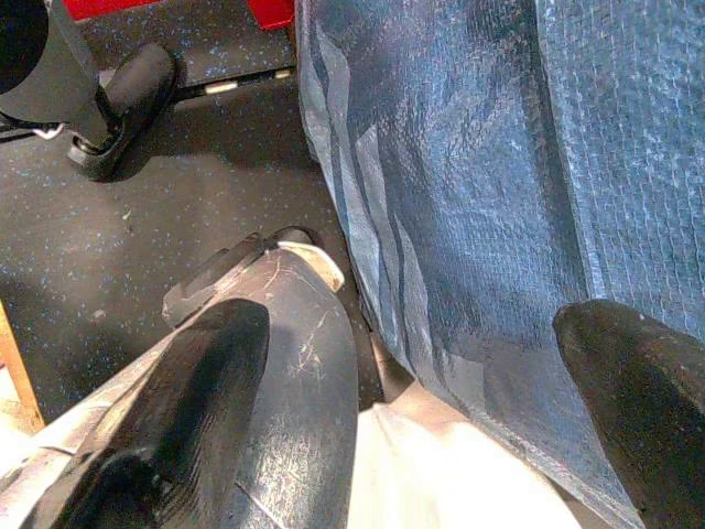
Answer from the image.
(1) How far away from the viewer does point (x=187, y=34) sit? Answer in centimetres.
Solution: Approximately 57.6 centimetres.
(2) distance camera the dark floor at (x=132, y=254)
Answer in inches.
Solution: Approximately 24.2 inches.
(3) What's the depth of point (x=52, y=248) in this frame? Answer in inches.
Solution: Approximately 23.9 inches.
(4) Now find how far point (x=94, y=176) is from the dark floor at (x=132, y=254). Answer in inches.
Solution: Approximately 4.4 inches.
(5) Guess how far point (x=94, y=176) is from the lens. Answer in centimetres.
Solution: Approximately 58.0 centimetres.
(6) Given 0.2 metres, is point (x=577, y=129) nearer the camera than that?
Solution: Yes.
